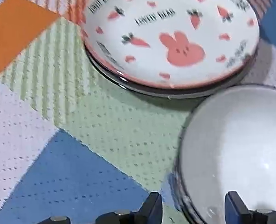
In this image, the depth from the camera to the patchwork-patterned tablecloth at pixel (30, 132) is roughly 30 cm.
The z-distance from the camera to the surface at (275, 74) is 32 cm.
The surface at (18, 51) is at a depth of 35 cm.
